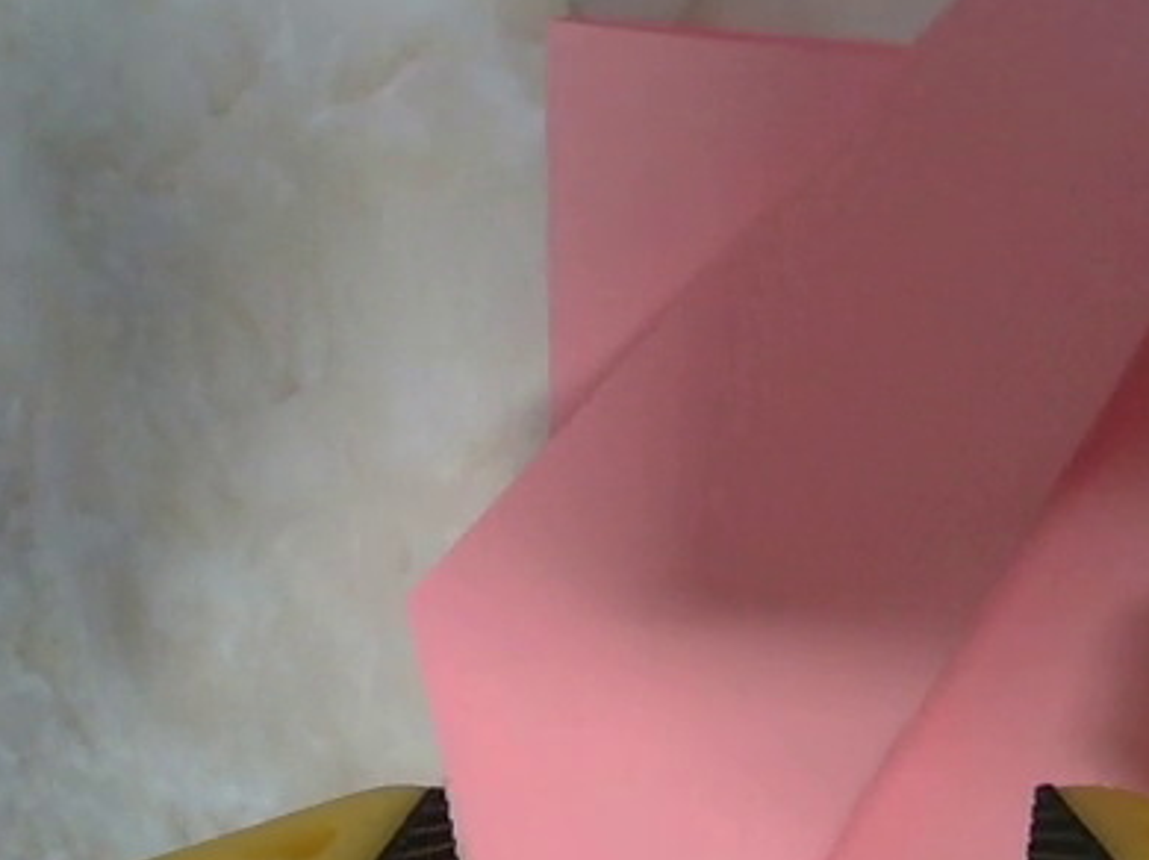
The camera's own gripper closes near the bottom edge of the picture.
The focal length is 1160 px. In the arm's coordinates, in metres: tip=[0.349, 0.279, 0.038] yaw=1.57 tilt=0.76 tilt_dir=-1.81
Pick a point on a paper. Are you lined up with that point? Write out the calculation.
Paper: at (767, 655)
Going straight down, the gripper lands at: (920, 715)
Error right in the picture ≈ -0.016 m
Error up in the picture ≈ 0.002 m
Picture right, in the arm's axes = (cos(yaw), sin(yaw)) = (cos(1.57), sin(1.57)) = (0.001, 1.000)
Picture up, in the arm's axes = (-sin(yaw), cos(yaw)) = (-1.000, 0.001)
Move = error right × picture right + error up × picture up = -0.016 × (0.001, 1.000) + 0.002 × (-1.000, 0.001) = (-0.002, -0.016) m
New position = tip + move = (0.349, 0.279) + (-0.002, -0.016) = (0.347, 0.263) m
Length of the move = √((-0.002)² + (-0.016)²) = 0.016 m
Lined up (within 0.02 m)? 0.016 < 0.02, so yes
